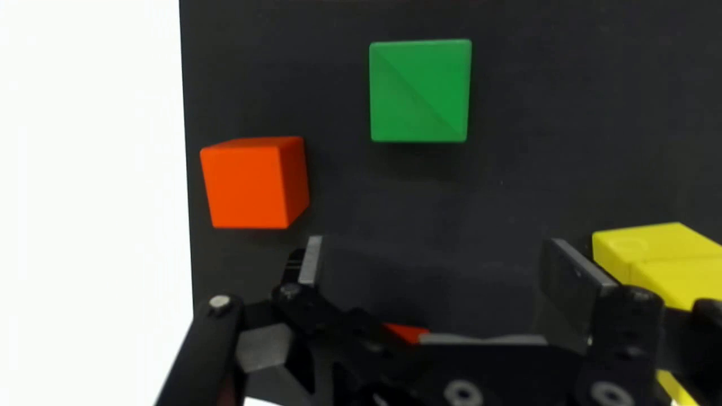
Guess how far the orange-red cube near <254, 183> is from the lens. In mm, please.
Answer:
222 mm
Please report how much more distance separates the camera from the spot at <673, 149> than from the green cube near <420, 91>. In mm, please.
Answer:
34 mm
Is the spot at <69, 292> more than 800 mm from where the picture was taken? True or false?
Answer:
False
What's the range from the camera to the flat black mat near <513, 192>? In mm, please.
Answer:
249 mm
